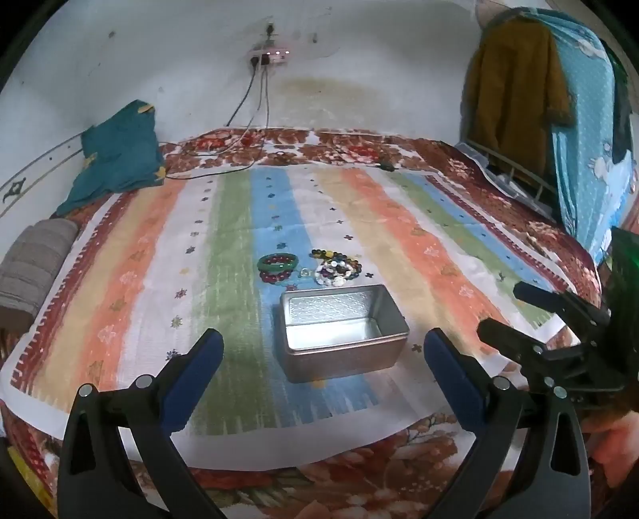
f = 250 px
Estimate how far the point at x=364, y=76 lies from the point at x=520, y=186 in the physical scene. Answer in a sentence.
distance from the point at x=520, y=186 to the point at x=364, y=76 is roughly 0.973 metres

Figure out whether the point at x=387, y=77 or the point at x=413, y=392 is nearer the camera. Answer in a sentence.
Between the point at x=413, y=392 and the point at x=387, y=77, the one more in the foreground is the point at x=413, y=392.

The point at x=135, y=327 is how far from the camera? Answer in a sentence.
The camera sees the point at x=135, y=327 at a depth of 0.282 metres.

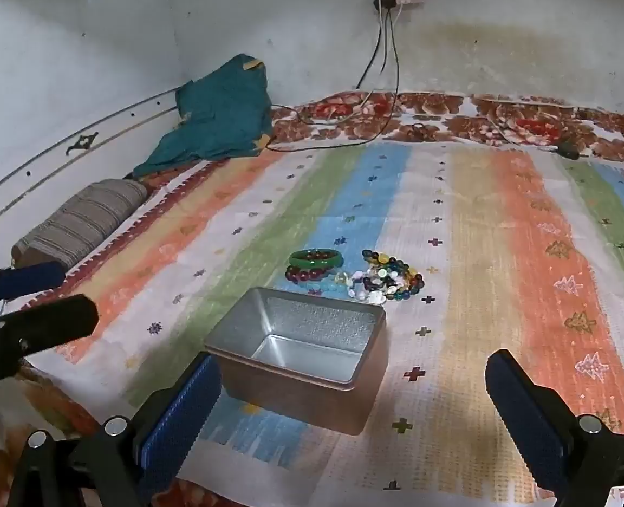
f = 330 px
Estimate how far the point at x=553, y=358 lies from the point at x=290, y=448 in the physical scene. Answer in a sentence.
distance from the point at x=290, y=448 to the point at x=553, y=358 is roughly 0.266 metres

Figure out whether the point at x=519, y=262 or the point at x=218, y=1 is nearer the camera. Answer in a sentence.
Between the point at x=218, y=1 and the point at x=519, y=262, the one more in the foreground is the point at x=519, y=262.

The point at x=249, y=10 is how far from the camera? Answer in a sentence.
The camera sees the point at x=249, y=10 at a depth of 1.064 metres.

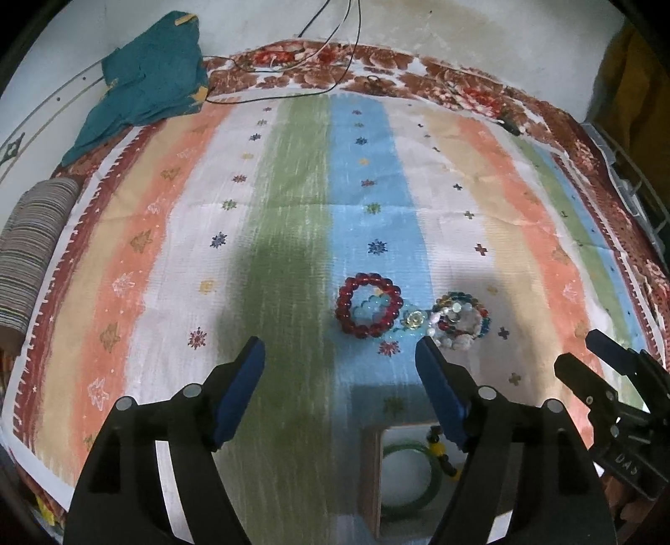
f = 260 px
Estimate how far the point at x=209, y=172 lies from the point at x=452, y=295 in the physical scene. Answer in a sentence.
distance from the point at x=452, y=295 to the point at x=209, y=172 is roughly 0.384 metres

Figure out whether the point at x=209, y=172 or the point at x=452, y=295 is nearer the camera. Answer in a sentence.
Between the point at x=452, y=295 and the point at x=209, y=172, the one more in the foreground is the point at x=452, y=295.

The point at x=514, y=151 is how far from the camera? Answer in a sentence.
The camera sees the point at x=514, y=151 at a depth of 0.487 metres.

